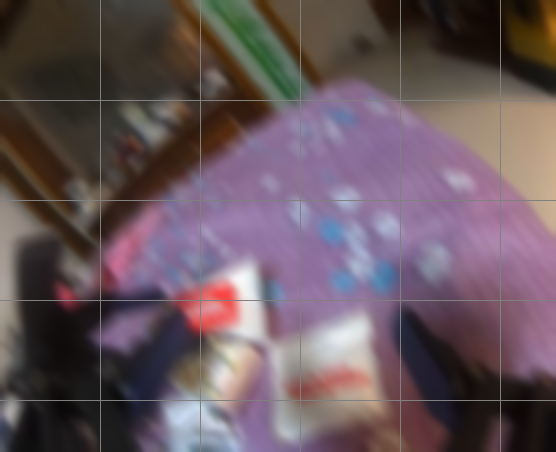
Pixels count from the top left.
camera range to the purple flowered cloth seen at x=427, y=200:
18.6 centimeters
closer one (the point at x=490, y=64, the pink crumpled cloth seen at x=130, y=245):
The pink crumpled cloth seen at x=130, y=245
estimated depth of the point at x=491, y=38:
131.9 centimeters
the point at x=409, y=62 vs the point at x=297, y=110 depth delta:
168.9 centimeters
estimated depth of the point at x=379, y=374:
13.2 centimeters
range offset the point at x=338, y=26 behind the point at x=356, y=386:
314.0 centimeters
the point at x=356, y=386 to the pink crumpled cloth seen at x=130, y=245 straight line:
55.3 centimeters
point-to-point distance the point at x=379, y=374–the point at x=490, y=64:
243.7 centimeters
